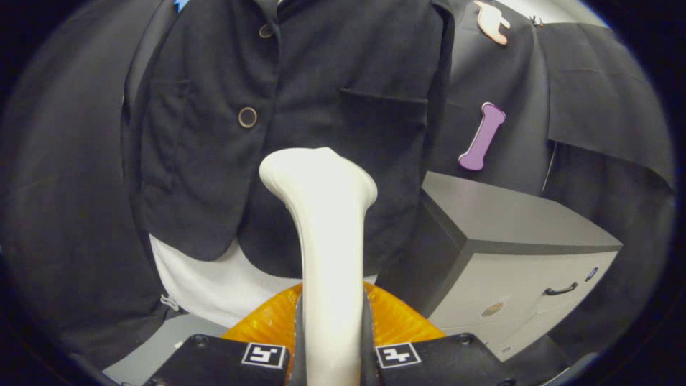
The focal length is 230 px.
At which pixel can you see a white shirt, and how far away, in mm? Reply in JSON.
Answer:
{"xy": [208, 286], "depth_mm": 249}

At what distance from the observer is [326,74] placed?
20.7cm

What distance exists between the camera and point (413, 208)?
0.270 meters

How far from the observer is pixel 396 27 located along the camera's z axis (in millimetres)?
197

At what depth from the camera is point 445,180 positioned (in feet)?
1.333

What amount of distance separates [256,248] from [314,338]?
0.554 ft

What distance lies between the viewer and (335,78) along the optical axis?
209 millimetres

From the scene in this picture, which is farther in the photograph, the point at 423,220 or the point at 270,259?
the point at 423,220

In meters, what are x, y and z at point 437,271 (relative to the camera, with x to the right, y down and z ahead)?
(0.098, 0.092, 0.212)

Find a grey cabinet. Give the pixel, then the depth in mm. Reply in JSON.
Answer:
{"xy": [517, 246], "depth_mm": 176}

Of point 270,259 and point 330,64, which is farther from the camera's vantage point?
point 270,259

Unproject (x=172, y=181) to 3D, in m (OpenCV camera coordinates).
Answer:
(-0.208, -0.016, 0.225)

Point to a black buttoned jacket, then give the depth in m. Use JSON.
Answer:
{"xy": [302, 103], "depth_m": 0.214}

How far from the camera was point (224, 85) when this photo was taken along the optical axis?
0.204 m

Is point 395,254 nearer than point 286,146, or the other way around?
point 286,146

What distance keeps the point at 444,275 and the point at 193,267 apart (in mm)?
301

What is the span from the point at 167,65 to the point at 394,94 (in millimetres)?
294

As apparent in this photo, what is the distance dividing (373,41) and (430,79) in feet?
0.269

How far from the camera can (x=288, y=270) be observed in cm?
24.1

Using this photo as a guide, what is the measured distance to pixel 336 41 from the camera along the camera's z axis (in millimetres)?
198
